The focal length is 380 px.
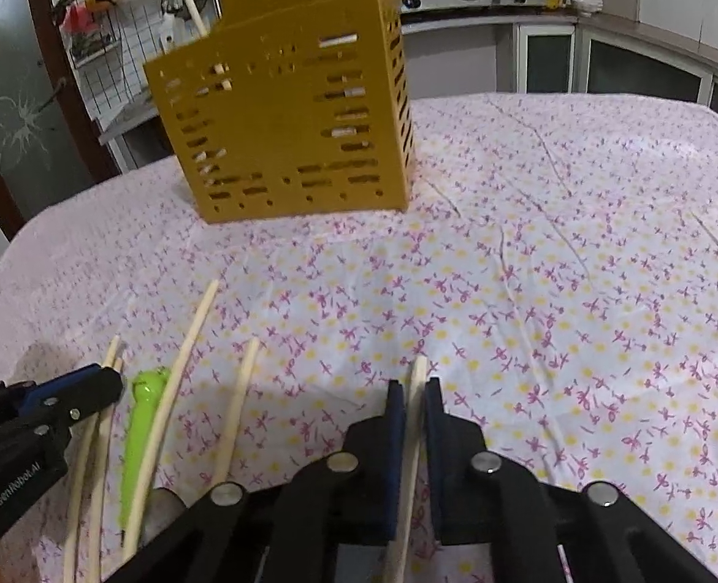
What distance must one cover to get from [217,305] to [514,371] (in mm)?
154

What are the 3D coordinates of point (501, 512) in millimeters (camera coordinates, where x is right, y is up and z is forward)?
(26, -43, 60)

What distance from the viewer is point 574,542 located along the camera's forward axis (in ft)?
0.187

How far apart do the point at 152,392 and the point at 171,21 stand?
1359 mm

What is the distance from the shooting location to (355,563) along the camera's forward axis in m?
0.099

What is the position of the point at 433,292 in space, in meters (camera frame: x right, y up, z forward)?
(0.035, 0.000, 0.174)

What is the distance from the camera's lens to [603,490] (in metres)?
0.059

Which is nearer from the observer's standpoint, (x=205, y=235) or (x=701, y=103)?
(x=205, y=235)

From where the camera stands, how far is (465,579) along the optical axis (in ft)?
0.295

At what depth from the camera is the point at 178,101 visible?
0.197 meters

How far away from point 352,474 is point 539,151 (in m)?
0.261

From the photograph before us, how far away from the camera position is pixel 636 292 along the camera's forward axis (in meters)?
0.145

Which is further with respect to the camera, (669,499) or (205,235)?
(205,235)

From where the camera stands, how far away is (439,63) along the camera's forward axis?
98.6cm

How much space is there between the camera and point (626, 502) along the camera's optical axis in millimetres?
54

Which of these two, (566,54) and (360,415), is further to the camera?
(566,54)

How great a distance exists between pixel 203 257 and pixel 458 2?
3.638ft

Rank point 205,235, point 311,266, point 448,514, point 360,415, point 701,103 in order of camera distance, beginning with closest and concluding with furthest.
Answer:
point 448,514, point 360,415, point 311,266, point 205,235, point 701,103

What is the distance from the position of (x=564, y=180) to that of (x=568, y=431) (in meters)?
0.173

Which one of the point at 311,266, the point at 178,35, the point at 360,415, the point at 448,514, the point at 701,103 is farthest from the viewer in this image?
the point at 178,35

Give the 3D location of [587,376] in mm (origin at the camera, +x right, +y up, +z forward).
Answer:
(89, -34, 126)

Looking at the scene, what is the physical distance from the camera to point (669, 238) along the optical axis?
0.533 ft

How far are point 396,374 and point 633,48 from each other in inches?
53.59
